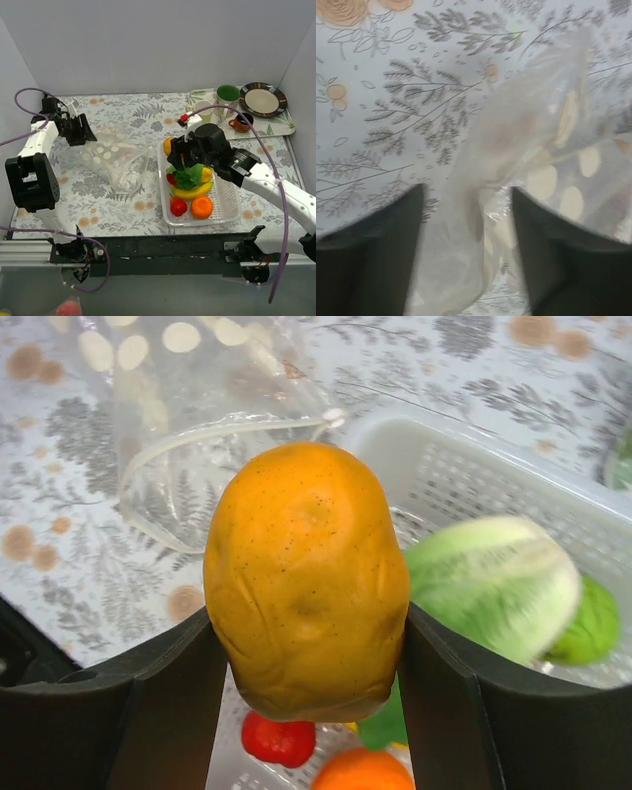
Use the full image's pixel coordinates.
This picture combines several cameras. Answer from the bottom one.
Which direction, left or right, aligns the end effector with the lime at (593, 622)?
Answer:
right
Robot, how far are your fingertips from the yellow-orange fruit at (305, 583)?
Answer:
approximately 5 cm
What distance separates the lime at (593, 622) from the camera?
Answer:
approximately 25 cm
